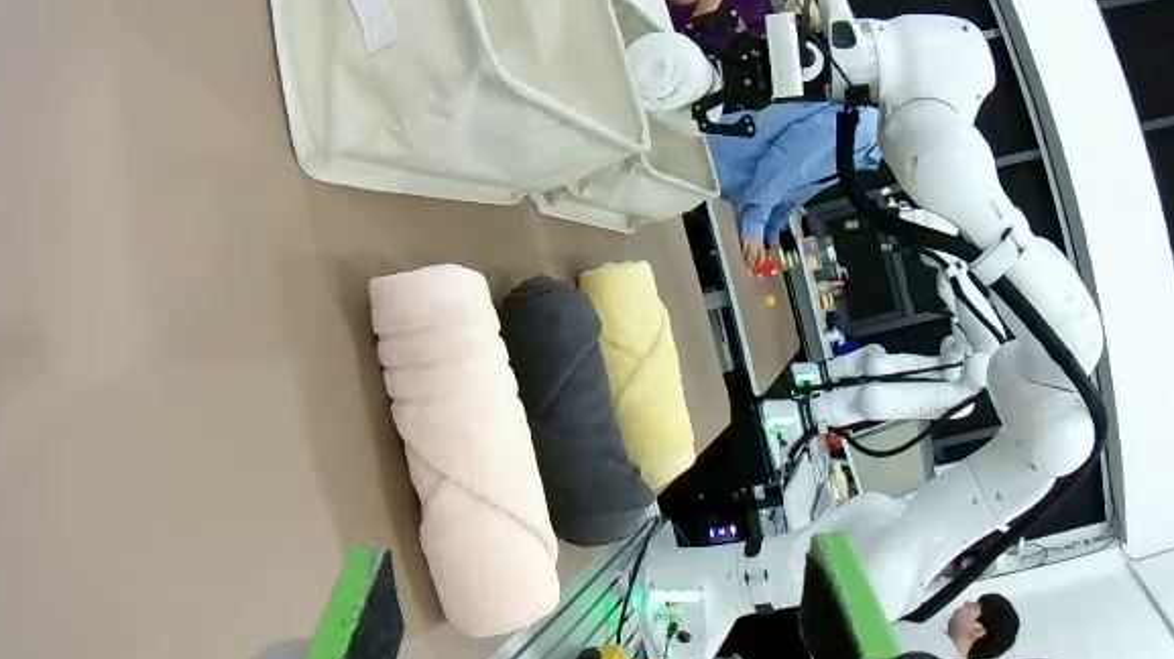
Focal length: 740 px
What's the grasp width for the pink towel at <458, 413>?

A gripper closing on the pink towel at <458, 413> needs an opening of about 75 millimeters.

how long the pink towel at <458, 413> in real life

The span of the pink towel at <458, 413> along its longest direction is 212 millimeters.

How far away does the dark grey towel at <599, 495> sit from the point where this was shot?

The distance from the camera to the dark grey towel at <599, 495> is 539 millimeters.

